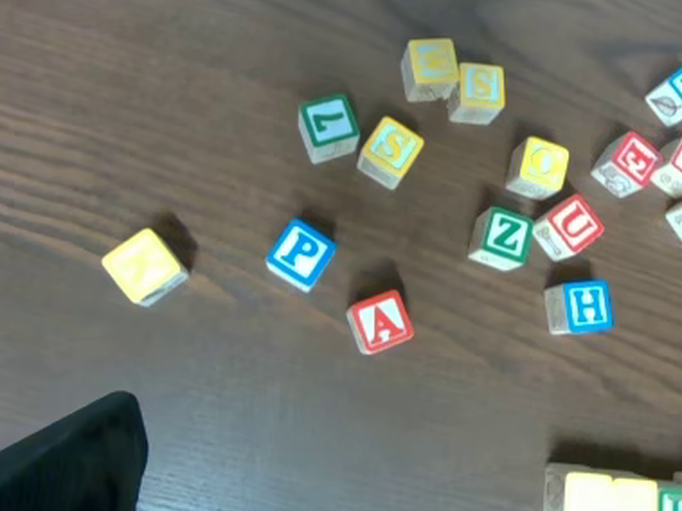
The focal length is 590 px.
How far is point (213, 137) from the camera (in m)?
0.371
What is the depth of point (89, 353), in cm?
32.9
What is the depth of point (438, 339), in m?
0.372
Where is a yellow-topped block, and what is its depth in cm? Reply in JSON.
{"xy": [148, 272], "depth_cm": 31.6}
